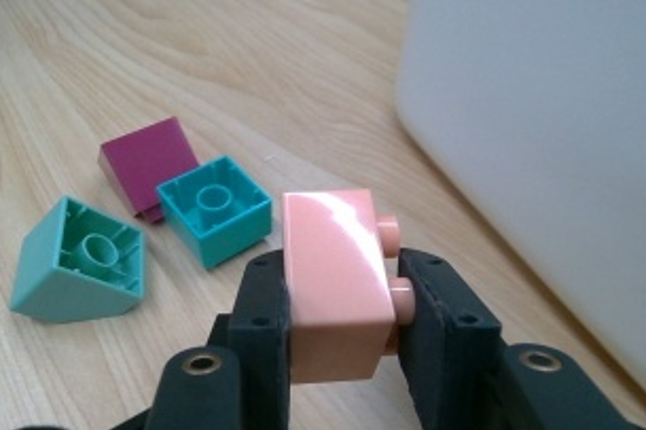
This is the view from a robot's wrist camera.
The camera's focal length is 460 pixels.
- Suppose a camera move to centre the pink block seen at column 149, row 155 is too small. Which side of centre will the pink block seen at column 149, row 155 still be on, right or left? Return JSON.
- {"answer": "left"}
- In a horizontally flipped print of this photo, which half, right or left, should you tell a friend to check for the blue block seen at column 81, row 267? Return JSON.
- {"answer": "right"}
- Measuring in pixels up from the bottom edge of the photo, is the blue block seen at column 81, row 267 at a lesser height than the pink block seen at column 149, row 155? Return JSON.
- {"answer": "yes"}
